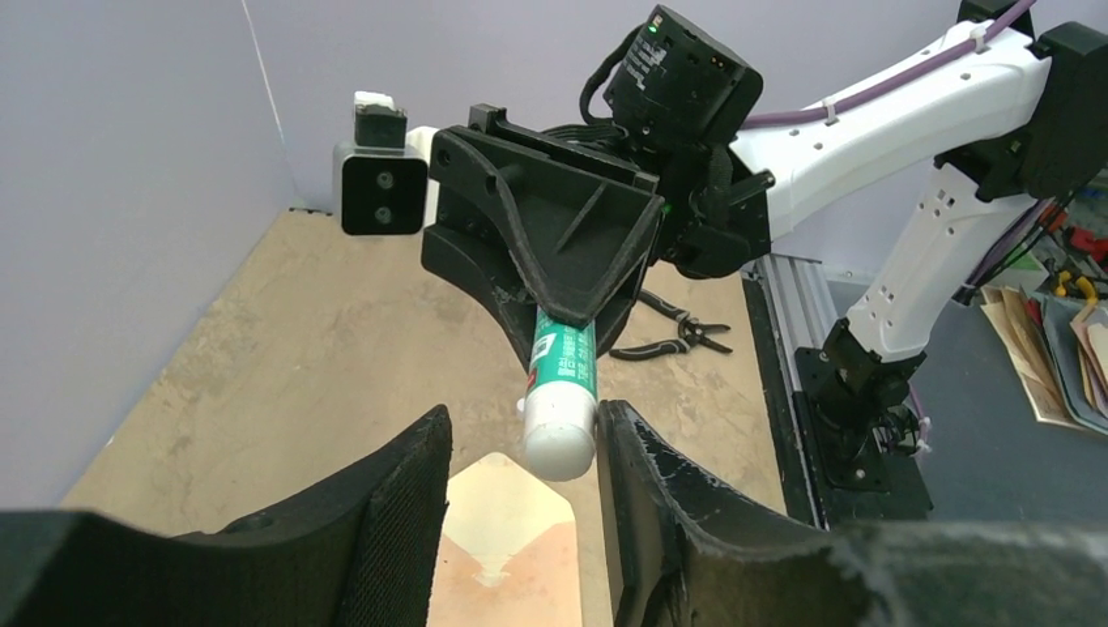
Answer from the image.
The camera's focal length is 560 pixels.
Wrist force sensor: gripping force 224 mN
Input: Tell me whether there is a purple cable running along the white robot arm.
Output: Yes, there is.
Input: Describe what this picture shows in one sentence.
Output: A black gripper on a white robot arm holds a green tube with a white cap above a tan work surface, with another gripper's dark jaws in the foreground.
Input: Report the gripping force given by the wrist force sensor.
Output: The gripping force is 224 mN.
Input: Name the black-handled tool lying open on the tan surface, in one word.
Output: Pliers
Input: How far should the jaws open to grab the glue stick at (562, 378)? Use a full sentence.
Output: The width of the glue stick at (562, 378) is 1.8 cm.
